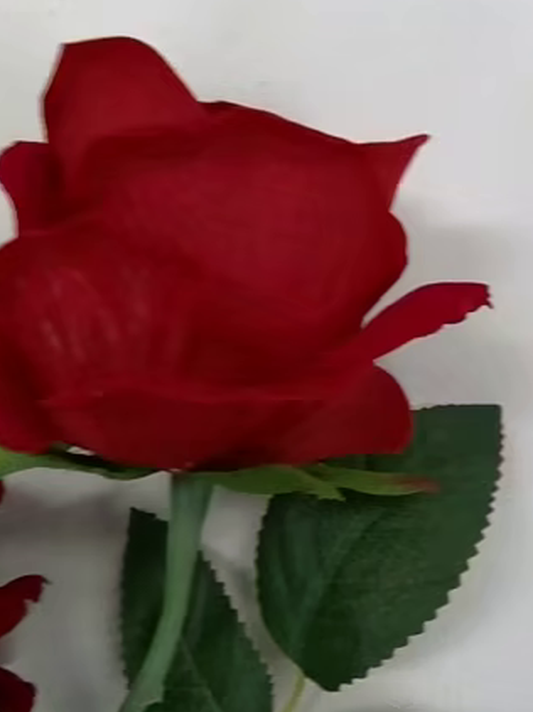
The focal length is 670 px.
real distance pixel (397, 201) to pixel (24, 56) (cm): 9.0
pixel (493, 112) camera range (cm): 14.8
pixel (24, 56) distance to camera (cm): 15.5
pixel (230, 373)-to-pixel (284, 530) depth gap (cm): 4.5
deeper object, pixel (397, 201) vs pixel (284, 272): pixel (397, 201)
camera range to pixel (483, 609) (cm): 14.6
